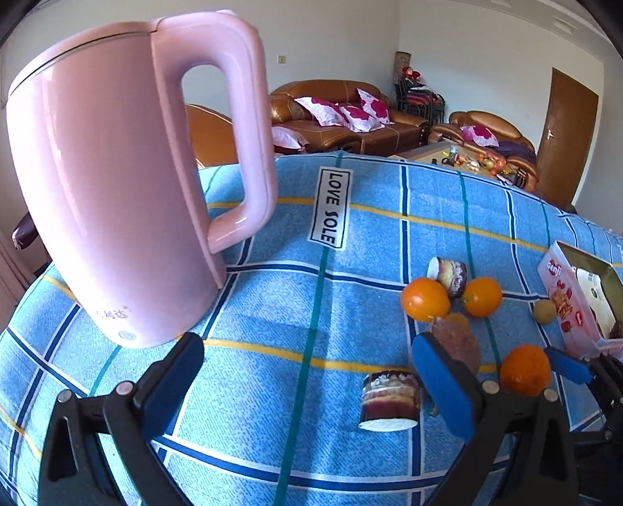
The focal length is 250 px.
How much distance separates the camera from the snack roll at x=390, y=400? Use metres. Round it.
0.11 metres
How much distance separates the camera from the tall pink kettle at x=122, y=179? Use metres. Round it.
0.10 metres
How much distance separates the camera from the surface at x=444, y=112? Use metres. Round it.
3.21 metres
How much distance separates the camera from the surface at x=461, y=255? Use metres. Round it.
0.23 metres
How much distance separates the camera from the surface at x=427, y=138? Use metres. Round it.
2.91 metres
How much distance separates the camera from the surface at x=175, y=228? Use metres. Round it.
0.14 metres
